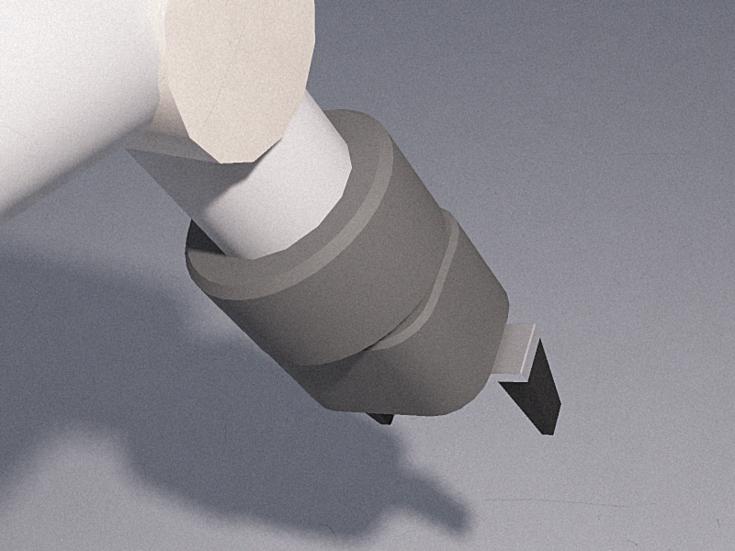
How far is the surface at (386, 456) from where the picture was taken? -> From the viewpoint of this photo, the surface at (386, 456) is 28.4 inches away.
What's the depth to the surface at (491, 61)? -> The image puts the surface at (491, 61) at a depth of 51.2 inches.
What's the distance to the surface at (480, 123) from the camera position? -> The scene depth at the surface at (480, 123) is 45.5 inches.
